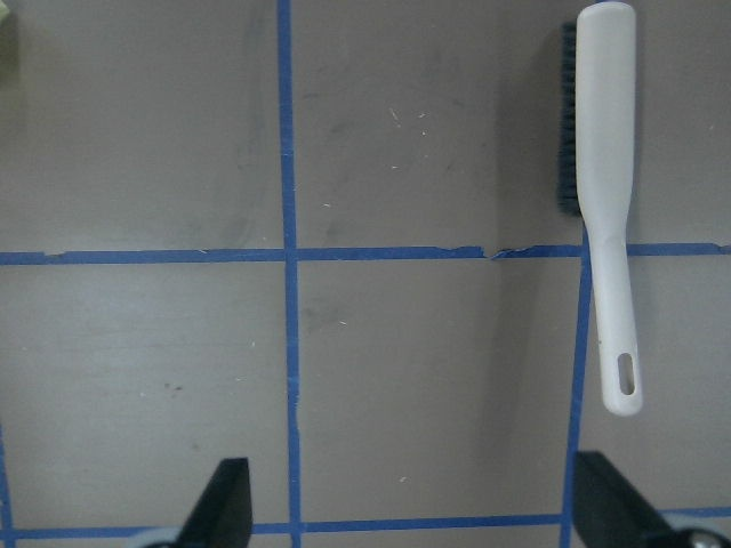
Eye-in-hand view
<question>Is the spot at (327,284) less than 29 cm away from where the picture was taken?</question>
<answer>No.</answer>
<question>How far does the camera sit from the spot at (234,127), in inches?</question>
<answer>15.6 in.</answer>
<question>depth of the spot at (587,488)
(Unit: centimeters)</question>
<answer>13.5 cm.</answer>
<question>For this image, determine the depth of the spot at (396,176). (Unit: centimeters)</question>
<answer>40.8 cm.</answer>
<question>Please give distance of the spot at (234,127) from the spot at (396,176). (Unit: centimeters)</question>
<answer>12.7 cm.</answer>
